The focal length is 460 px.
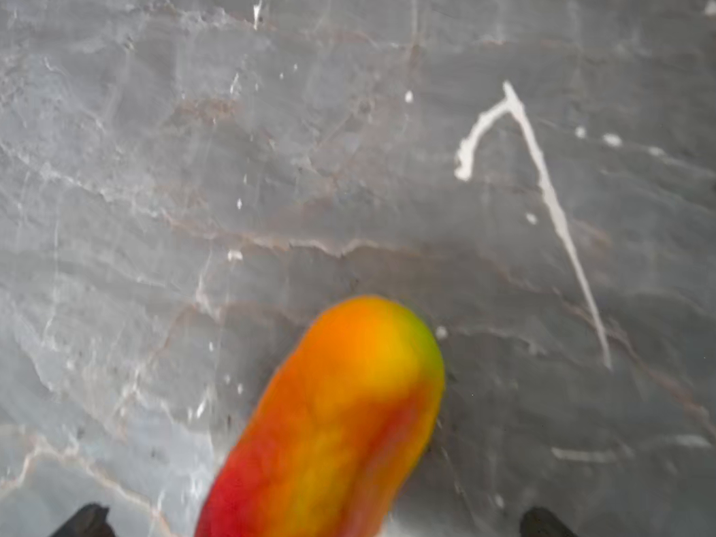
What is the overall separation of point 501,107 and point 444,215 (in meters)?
0.030

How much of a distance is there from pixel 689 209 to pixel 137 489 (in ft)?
0.547

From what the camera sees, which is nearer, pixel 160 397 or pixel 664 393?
pixel 664 393

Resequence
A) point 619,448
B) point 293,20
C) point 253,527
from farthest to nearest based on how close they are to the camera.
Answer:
point 293,20 → point 619,448 → point 253,527

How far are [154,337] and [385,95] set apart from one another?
97 mm

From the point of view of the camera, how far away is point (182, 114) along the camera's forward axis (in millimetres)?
140

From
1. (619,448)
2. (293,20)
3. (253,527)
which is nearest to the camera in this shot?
(253,527)

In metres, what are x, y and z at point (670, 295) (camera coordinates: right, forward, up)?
(0.072, 0.113, -0.006)

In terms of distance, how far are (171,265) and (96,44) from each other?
0.077 meters

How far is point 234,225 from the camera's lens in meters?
0.135

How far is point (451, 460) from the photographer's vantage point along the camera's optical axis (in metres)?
0.120

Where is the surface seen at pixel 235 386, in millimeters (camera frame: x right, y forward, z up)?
(-36, 133, -33)

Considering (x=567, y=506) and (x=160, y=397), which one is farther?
(x=160, y=397)

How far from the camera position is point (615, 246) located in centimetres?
11.5

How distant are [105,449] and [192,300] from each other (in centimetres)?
5.4

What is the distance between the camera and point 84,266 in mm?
146

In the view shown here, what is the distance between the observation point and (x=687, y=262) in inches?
4.41

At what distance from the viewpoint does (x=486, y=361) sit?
4.70 inches

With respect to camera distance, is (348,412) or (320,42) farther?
(320,42)

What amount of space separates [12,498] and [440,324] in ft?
0.504

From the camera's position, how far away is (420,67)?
0.126m

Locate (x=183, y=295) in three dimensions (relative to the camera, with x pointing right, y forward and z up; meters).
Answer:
(-0.054, 0.138, -0.008)

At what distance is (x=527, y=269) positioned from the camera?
0.119 m
